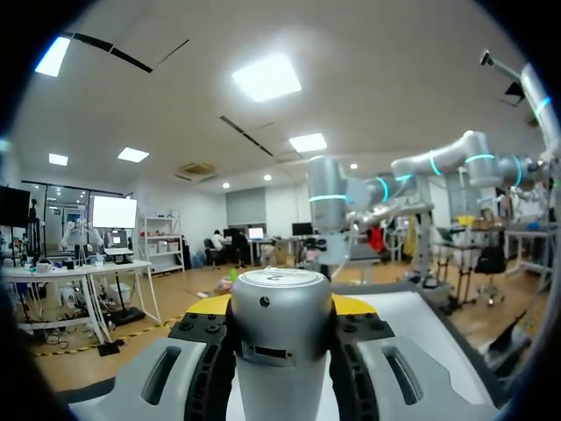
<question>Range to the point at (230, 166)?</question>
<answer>4.15 m.</answer>
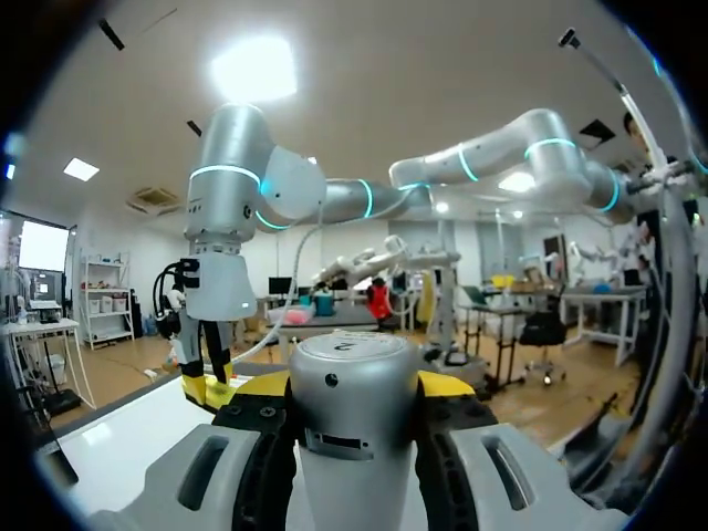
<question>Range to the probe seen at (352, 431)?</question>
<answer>0.07 m.</answer>
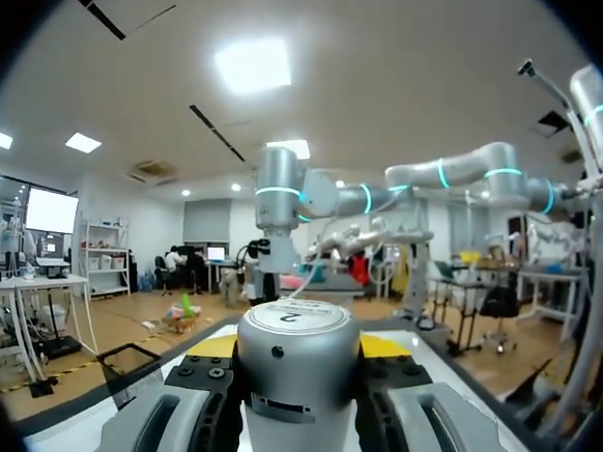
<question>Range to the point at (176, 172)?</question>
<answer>3.87 m.</answer>
